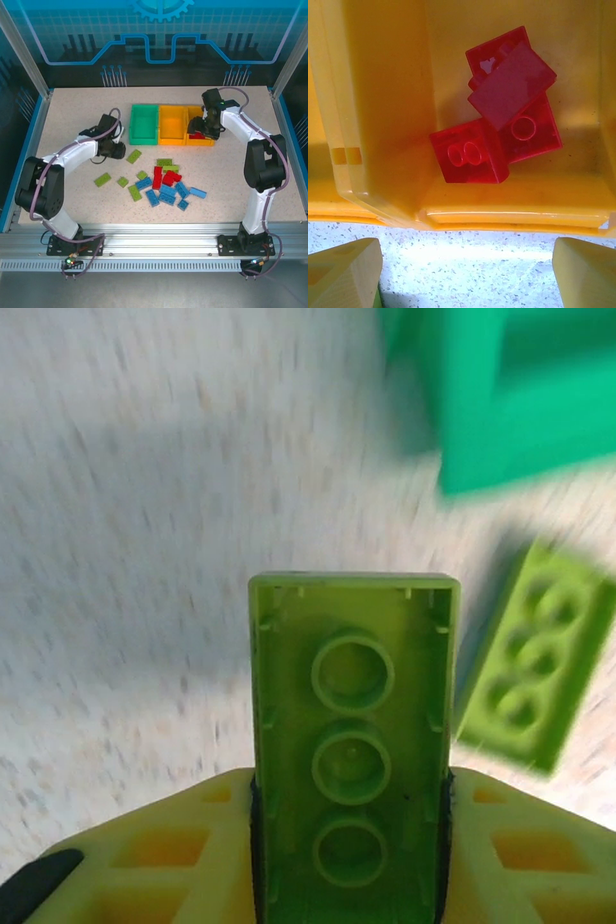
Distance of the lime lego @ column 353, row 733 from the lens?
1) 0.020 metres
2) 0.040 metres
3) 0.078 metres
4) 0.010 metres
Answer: 3
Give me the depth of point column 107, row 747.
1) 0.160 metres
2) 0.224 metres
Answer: 1
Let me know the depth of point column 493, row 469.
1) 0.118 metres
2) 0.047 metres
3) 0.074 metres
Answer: 1
